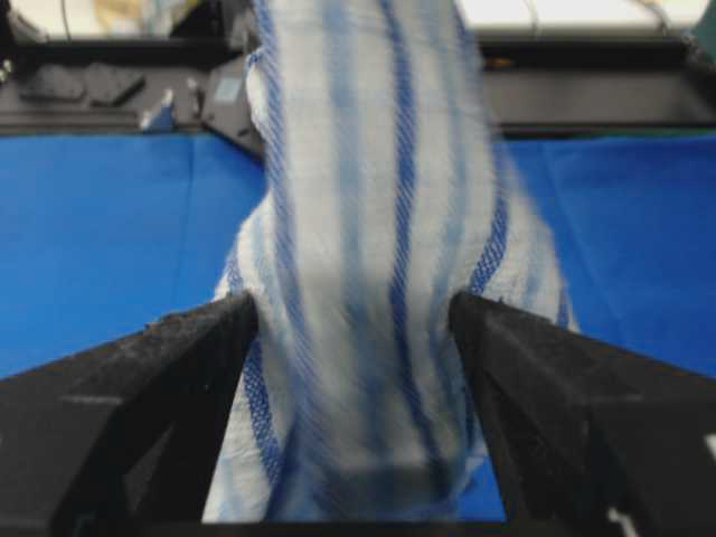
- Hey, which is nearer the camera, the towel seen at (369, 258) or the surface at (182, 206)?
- The towel seen at (369, 258).
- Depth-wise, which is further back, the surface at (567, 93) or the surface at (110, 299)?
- The surface at (567, 93), it's more distant.
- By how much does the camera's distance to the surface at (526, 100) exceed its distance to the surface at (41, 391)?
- The surface at (526, 100) is farther by 57.7 cm.
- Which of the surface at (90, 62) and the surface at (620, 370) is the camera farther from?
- The surface at (90, 62) is deeper.
